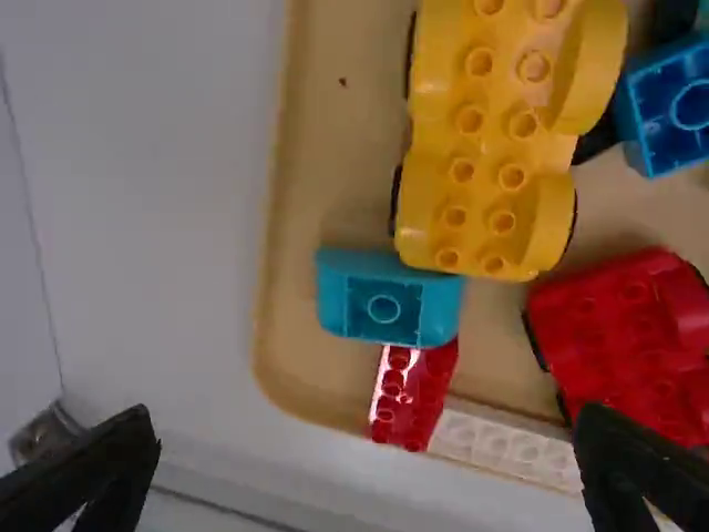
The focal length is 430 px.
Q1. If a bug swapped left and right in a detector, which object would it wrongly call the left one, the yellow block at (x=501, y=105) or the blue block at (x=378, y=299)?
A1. the yellow block

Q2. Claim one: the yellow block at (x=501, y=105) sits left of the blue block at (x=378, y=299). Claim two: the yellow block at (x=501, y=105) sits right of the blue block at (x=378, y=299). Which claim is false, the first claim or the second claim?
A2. the first claim

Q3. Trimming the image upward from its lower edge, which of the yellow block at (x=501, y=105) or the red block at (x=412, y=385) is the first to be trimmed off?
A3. the red block

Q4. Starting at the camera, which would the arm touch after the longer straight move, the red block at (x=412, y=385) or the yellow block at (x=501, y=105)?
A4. the red block

